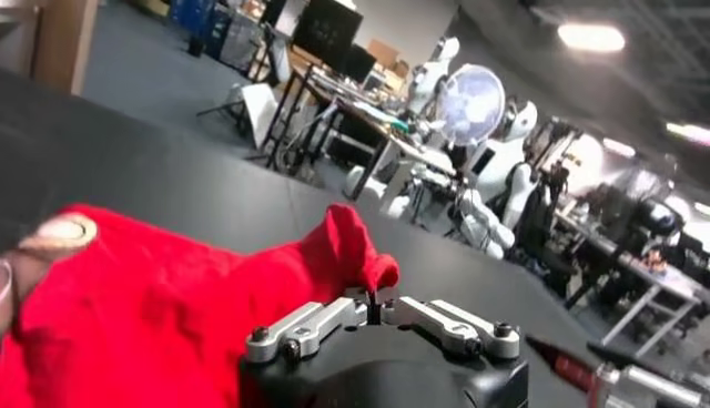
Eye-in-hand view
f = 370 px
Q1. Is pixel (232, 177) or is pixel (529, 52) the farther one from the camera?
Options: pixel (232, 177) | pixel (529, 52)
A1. pixel (529, 52)

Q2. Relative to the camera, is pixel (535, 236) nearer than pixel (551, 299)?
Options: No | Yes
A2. No

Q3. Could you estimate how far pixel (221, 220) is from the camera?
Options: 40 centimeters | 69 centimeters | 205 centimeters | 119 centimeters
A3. 40 centimeters

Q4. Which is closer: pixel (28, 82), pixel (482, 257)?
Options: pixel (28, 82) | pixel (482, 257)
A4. pixel (28, 82)

